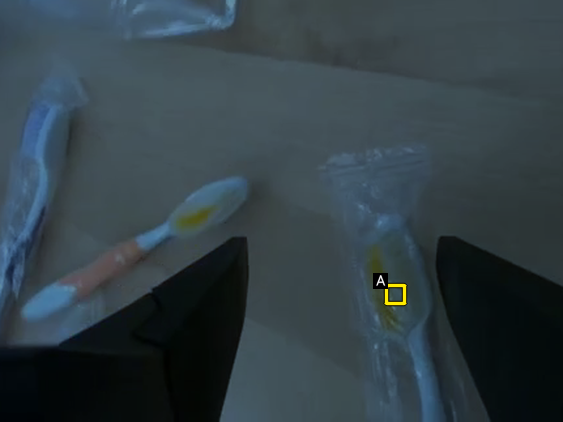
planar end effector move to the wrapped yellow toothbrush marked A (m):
0.015 to the right, then 0.017 down
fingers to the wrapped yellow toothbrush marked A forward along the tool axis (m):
0.008
